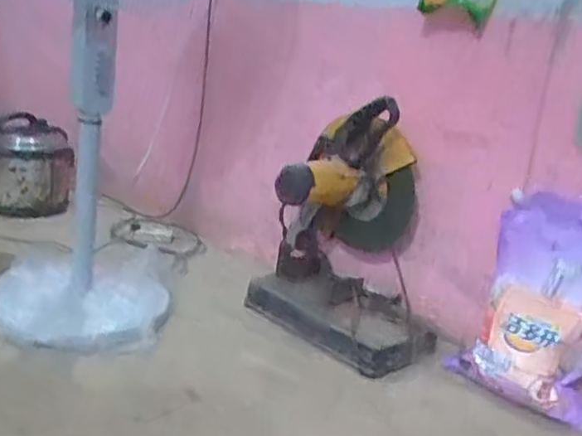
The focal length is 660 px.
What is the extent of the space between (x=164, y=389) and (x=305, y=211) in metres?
0.56

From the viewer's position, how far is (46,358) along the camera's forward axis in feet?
4.32

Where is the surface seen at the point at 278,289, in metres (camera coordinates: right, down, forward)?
(-0.030, 0.170, 1.576)

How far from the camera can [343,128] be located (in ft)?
4.68

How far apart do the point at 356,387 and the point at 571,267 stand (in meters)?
0.53

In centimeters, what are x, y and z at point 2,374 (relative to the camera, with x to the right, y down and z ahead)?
(-54.8, 29.6, 127.0)

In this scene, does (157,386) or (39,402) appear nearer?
(39,402)

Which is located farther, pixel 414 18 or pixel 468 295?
pixel 468 295

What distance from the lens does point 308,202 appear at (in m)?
1.60

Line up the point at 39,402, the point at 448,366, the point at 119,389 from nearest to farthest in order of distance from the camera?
the point at 39,402 → the point at 119,389 → the point at 448,366

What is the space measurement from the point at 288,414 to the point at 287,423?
1.27 inches

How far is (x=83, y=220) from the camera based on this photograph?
1548mm

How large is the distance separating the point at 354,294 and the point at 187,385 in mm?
475

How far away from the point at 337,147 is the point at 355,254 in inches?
15.00

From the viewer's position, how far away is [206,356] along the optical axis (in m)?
1.39

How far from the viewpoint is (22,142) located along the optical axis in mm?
1878

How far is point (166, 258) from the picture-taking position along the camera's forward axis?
1.69 meters

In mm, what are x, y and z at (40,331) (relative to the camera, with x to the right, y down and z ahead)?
(-519, 236, 1385)

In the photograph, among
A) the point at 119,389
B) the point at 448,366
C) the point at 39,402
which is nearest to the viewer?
the point at 39,402

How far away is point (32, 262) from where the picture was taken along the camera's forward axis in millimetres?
1573

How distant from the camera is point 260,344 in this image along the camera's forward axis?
1.47 meters

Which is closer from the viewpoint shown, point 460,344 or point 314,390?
point 314,390

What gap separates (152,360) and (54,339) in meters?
0.20
